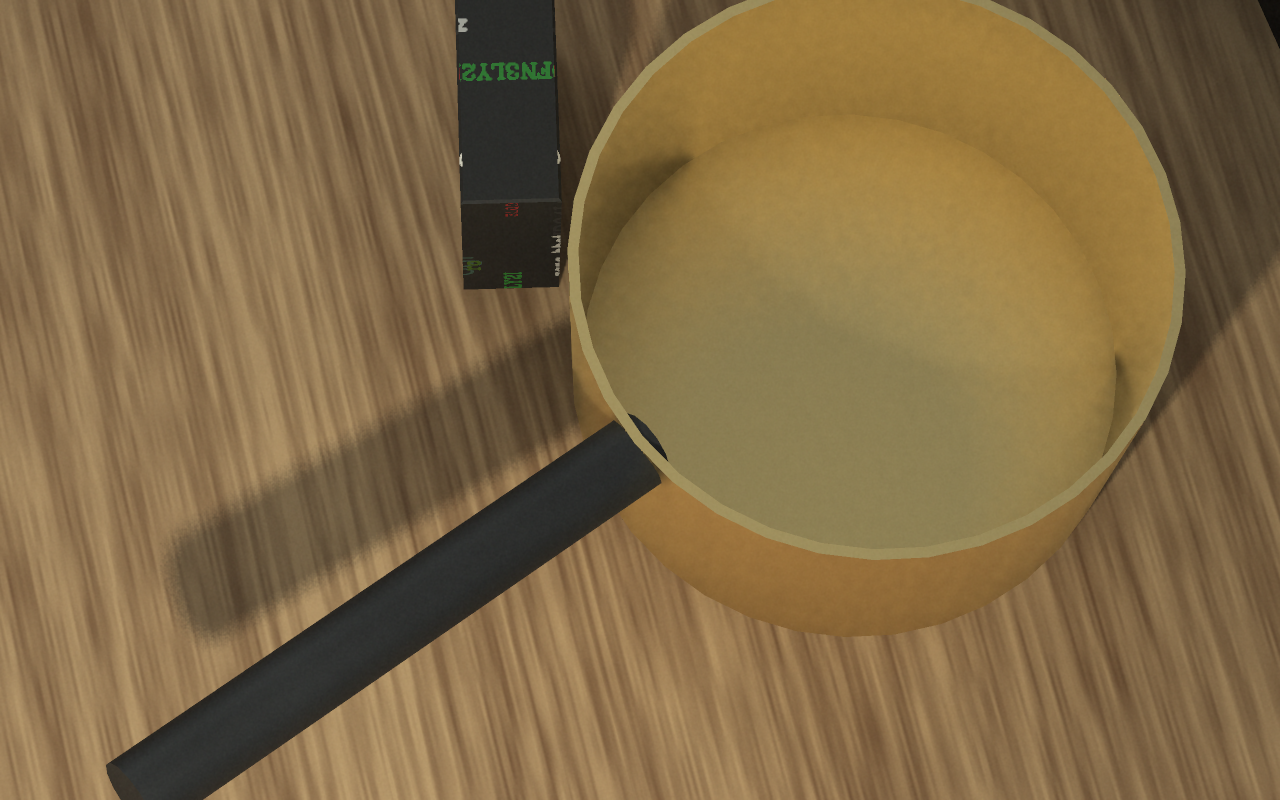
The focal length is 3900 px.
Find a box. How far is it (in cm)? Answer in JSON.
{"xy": [508, 143], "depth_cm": 109.9}
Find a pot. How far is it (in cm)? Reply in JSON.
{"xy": [804, 347], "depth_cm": 115.8}
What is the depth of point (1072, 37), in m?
1.195
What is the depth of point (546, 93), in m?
1.104
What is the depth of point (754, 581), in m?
1.095
